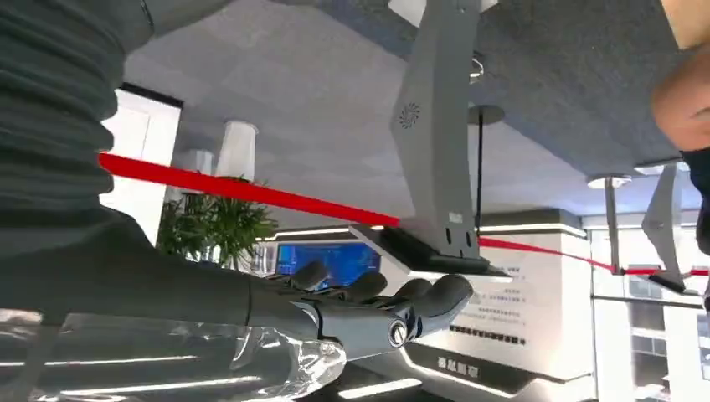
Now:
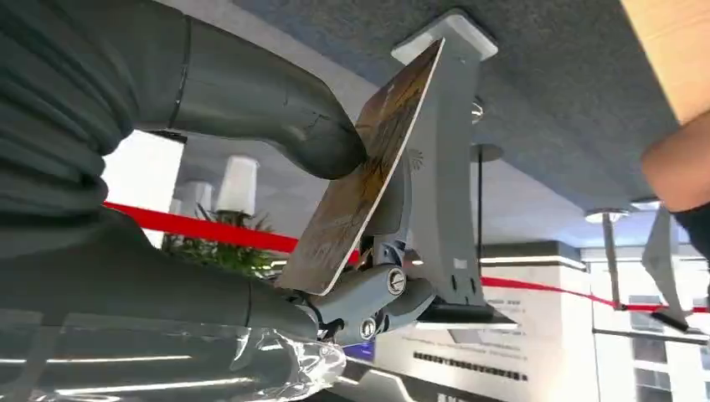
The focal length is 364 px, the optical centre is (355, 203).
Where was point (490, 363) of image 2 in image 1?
[489, 328]
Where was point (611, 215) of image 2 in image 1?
[614, 180]
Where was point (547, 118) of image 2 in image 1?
[551, 75]
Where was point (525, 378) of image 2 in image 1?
[523, 343]
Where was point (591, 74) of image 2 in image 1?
[597, 24]
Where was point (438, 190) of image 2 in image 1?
[434, 143]
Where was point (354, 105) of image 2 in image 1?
[352, 64]
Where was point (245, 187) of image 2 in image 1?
[244, 153]
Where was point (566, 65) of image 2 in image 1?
[571, 15]
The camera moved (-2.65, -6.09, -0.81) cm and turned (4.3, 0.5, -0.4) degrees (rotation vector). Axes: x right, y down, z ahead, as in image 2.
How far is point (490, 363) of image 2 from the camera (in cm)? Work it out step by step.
In image 1: (489, 328)
Lens distortion: small
With the camera's turn undone = (489, 328) rotated by (-4.3, -0.5, 0.4) degrees = (488, 360)
Shift in y = 360 - 363 = -3 px, too small to triangulate
Depth by eye ≈ 538.7 cm
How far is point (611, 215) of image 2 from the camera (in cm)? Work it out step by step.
In image 1: (614, 180)
Lens distortion: small
With the camera's turn undone = (614, 180) rotated by (-4.3, -0.5, 0.4) degrees = (609, 209)
Shift in y = 209 - 215 = -6 px, too small to triangulate
Depth by eye ≈ 350.2 cm
